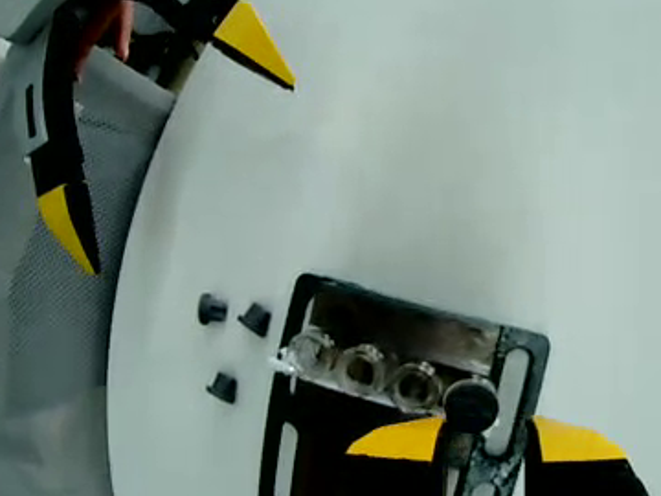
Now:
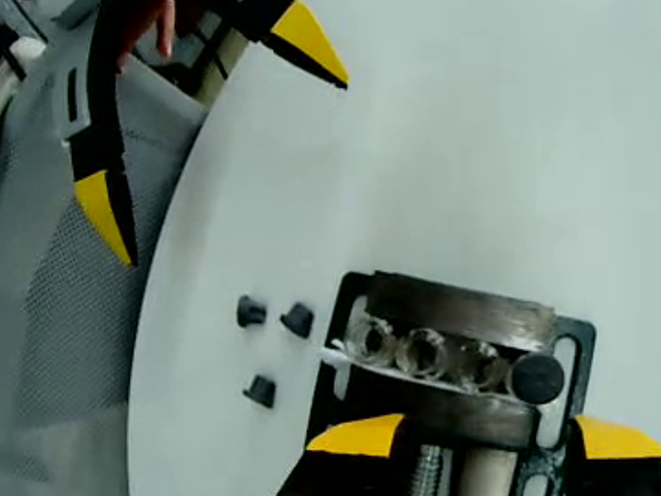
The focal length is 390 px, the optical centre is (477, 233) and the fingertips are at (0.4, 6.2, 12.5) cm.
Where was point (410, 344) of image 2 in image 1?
[349, 361]
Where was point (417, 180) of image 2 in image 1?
[377, 178]
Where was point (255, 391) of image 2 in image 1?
[218, 387]
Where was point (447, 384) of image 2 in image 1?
[385, 400]
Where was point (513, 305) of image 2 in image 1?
[457, 325]
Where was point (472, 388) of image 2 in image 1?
[410, 405]
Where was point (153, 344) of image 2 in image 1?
[127, 333]
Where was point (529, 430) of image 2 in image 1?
[468, 449]
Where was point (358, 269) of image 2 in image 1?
[314, 270]
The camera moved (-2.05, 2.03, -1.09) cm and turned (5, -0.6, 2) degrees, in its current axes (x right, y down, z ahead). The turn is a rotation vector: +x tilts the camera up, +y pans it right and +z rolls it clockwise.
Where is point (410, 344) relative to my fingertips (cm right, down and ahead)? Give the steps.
In image 1: (349, 361)
Lens distortion: too large to triangulate
Depth by eye ≈ 15.1 cm
Right of the camera ≈ -2.7 cm
Down from the camera ≈ 4.5 cm
Offset = (right, down, depth) - fingertips = (-2.7, 4.5, 15.1) - (0.4, 6.2, 12.5) = (-3.1, -1.7, 2.6) cm
Is that point where the fingertips would close? no
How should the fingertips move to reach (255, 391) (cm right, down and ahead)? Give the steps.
In image 1: (218, 387)
Lens distortion: too large to triangulate
Depth by eye ≈ 17.6 cm
Right of the camera ≈ -12.1 cm
Down from the camera ≈ 8.6 cm
Offset = (right, down, depth) - fingertips = (-12.1, 8.6, 17.6) - (0.4, 6.2, 12.5) = (-12.5, 2.4, 5.1) cm
Is that point where the fingertips would close? no
